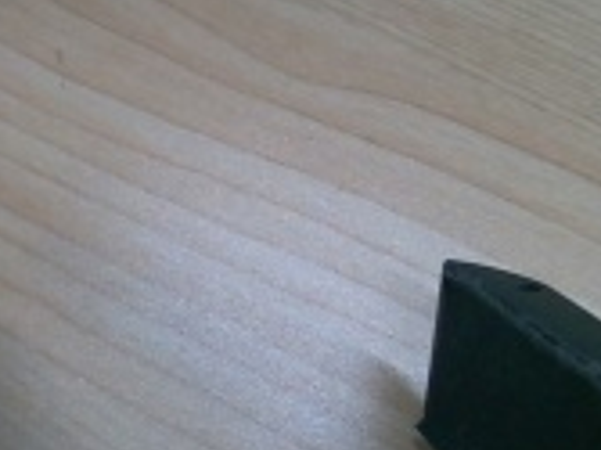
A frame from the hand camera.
| less depth (the spot at pixel (412, 37) vs the spot at pixel (466, 369)) | the spot at pixel (466, 369) |
| real distance the spot at pixel (401, 106) to the spot at pixel (523, 174) | 2 cm |
| sensor-to-spot at pixel (23, 394) distance | 10 cm |
| depth of the spot at pixel (120, 333) | 11 cm |
